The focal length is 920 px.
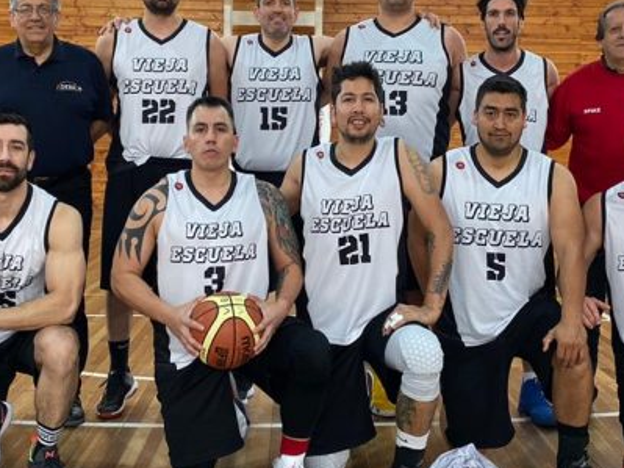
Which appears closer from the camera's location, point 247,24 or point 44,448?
point 44,448

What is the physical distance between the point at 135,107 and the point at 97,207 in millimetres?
9043

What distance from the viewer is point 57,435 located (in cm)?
320

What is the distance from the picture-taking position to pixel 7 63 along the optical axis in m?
4.04

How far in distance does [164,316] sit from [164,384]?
25 cm

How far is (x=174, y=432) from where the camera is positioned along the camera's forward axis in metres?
3.17

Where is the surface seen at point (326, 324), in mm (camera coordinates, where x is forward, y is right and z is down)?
(3322, 51, 327)

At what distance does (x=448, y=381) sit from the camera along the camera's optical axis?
327 cm

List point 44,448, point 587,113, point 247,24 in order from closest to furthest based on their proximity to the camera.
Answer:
1. point 44,448
2. point 587,113
3. point 247,24

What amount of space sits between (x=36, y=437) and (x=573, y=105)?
2.58 m

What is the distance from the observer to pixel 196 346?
301 cm

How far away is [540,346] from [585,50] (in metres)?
10.5

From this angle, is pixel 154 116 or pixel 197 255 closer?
pixel 197 255

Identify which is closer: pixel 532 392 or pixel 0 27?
pixel 532 392

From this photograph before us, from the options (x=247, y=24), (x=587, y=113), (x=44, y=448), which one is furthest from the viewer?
(x=247, y=24)

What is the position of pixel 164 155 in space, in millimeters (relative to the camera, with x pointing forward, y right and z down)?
(4087, -646, -343)

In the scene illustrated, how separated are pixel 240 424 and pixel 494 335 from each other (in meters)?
1.02

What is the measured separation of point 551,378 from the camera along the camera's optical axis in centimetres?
336

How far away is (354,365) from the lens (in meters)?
3.25

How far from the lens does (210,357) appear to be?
9.86 feet

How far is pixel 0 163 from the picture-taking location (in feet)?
10.4

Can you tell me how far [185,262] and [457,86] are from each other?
1.64 meters

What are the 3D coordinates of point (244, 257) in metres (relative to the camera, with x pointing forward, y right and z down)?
(3.29, -0.24, 0.08)
